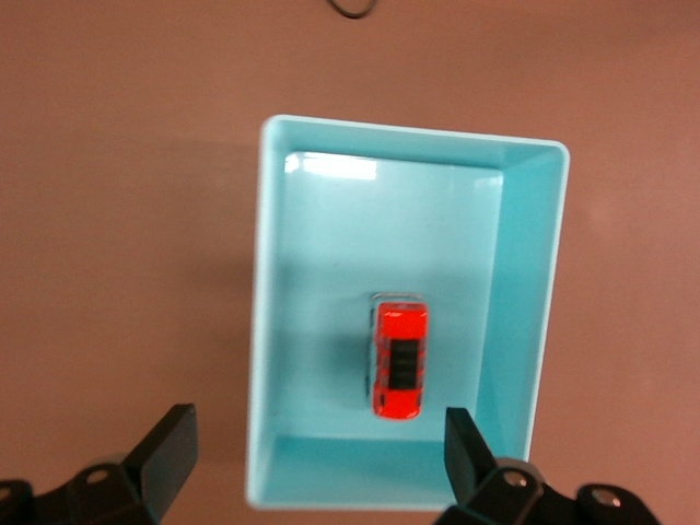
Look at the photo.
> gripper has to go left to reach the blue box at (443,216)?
no
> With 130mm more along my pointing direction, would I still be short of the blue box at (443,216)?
yes
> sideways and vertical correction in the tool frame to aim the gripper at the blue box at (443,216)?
right: 108mm, up: 77mm
